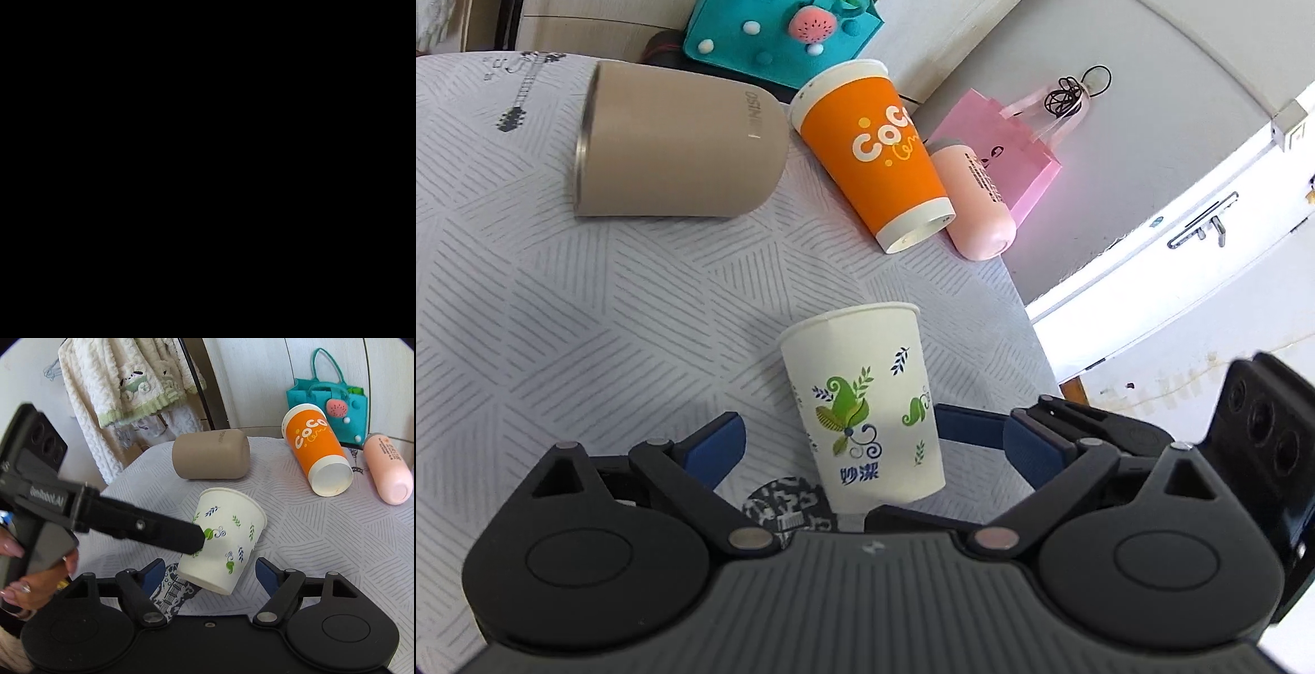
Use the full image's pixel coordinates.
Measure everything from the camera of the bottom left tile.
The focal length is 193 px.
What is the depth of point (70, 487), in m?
0.061
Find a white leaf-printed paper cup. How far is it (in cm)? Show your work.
Position in the image: (225, 544)
Edge pixels: (201, 587), (240, 492)
Size in the image = sqrt((240 - 201)^2 + (587 - 492)^2) = 103 px
Real size ≈ 8.3 cm
Depth = focal length * real size / size in the image = 193 * 8.3 / 103 = 15.6 cm
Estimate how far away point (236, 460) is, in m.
0.248
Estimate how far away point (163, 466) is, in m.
0.396
